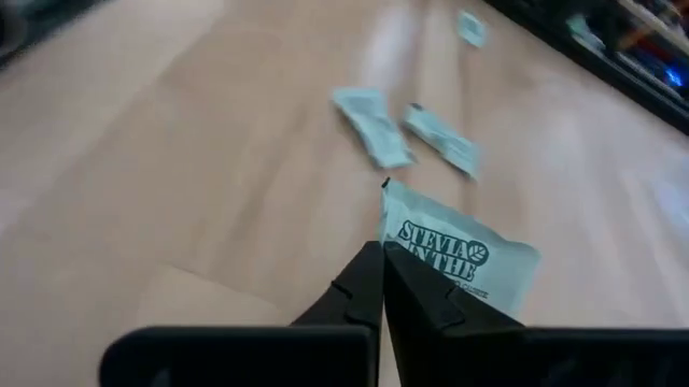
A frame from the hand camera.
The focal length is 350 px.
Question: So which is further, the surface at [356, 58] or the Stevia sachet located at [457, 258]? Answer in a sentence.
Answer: Of the surface at [356, 58] and the Stevia sachet located at [457, 258], the more distant from the viewpoint is the surface at [356, 58].

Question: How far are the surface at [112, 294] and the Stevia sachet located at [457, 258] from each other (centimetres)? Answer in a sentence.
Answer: Going straight from the surface at [112, 294] to the Stevia sachet located at [457, 258] covers 11.6cm.

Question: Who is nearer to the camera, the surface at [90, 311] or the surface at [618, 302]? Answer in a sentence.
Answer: Of the surface at [618, 302] and the surface at [90, 311], the one nearer the lens is the surface at [90, 311].

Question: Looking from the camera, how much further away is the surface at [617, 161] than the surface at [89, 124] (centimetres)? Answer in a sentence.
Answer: Relative to the surface at [89, 124], the surface at [617, 161] is further back by 22.1cm.

